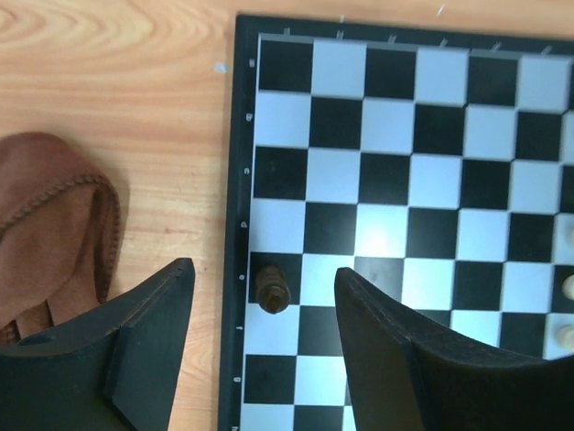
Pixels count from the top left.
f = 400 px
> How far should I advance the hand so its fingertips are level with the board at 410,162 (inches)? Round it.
4 inches.
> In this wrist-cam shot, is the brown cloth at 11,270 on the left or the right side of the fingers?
Left.
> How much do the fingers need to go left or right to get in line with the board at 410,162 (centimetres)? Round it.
9 centimetres right.
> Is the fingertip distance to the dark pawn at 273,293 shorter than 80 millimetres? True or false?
True.
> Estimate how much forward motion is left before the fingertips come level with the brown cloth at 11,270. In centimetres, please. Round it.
3 centimetres.
